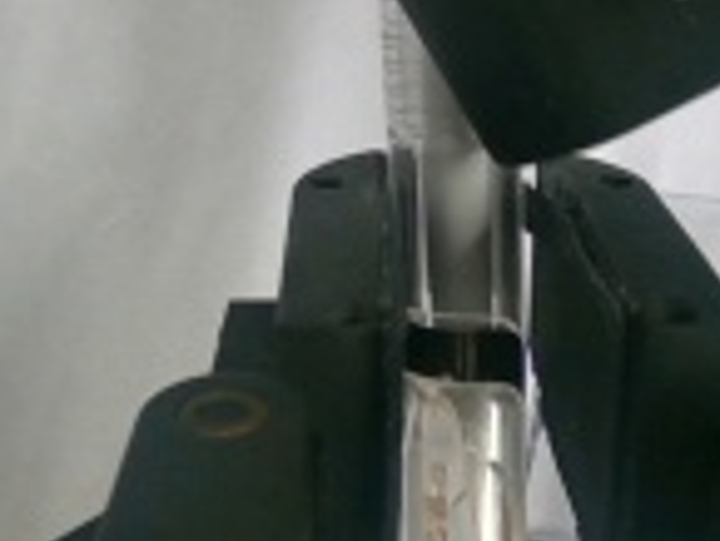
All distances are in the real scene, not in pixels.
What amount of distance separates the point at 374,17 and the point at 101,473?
0.277ft

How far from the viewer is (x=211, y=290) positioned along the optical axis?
159 millimetres

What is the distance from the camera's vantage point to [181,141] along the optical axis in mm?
148

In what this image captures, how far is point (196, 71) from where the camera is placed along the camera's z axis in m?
0.148

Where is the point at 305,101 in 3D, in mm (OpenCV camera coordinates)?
(-9, -27, 168)

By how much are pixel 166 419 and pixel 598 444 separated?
0.031 metres

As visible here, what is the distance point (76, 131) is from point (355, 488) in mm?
72

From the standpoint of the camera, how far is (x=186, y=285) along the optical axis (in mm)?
154

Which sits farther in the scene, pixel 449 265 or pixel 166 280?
pixel 166 280

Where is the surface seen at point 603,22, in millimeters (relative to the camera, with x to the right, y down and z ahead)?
(14, -15, 63)

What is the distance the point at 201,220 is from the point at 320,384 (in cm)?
8.1

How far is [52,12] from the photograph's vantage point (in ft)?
0.418

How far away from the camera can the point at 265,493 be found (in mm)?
63

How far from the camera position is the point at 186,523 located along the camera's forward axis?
0.061 metres

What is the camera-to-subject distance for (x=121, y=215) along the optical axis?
0.465ft

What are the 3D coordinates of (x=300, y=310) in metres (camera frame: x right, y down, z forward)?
(-0.004, 0.003, 0.078)

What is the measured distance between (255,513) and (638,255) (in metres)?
0.035

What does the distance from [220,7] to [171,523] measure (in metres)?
0.102

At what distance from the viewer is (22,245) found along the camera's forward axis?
13.0cm

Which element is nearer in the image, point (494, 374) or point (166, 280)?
point (494, 374)
